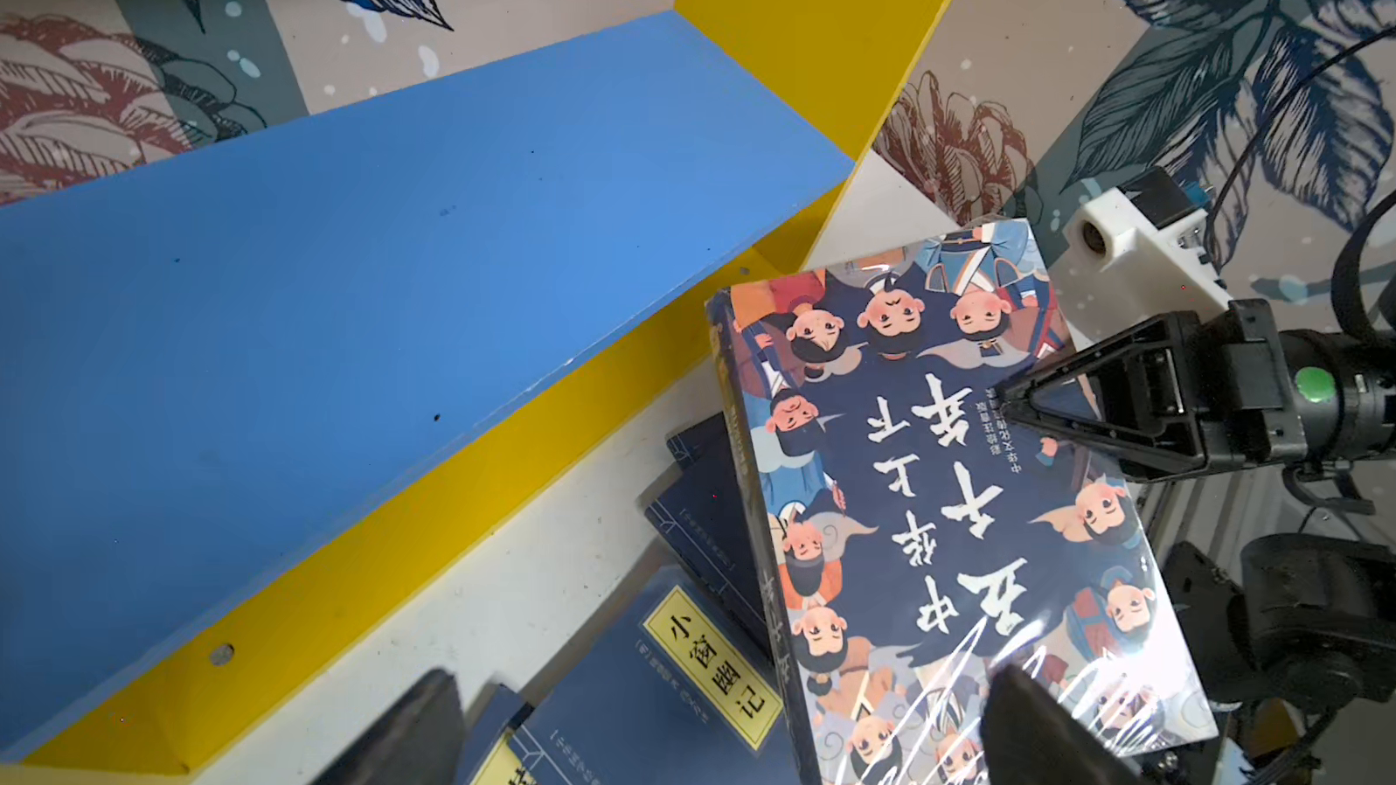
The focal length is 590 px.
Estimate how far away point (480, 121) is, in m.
0.359
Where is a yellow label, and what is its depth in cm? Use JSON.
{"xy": [709, 659], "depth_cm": 35.3}
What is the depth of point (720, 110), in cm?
43.6
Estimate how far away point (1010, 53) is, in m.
0.634
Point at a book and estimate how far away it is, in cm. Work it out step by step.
Pixel: (948, 538)
Edges: (757, 567), (1117, 473)
Size in the image = √((1117 - 757)² + (567 - 473)²) = 372 px
Actual size ≈ 17.4 cm
Depth = focal length × actual size / size in the image = 590 × 17.4 / 372 = 27.6 cm
